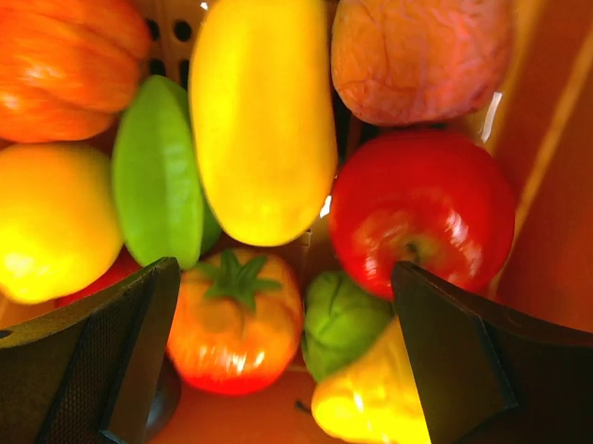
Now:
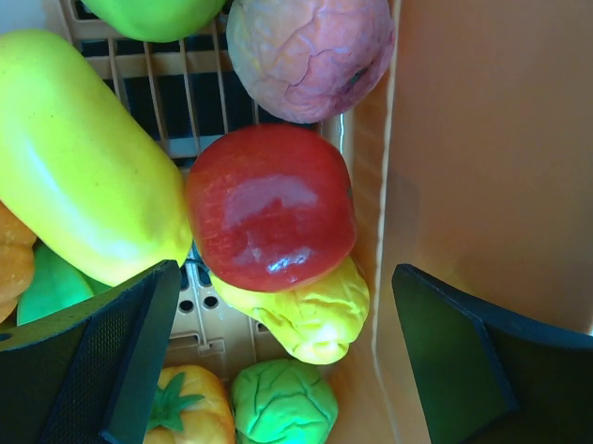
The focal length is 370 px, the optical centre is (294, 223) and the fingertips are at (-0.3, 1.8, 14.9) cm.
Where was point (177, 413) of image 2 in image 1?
[252, 292]
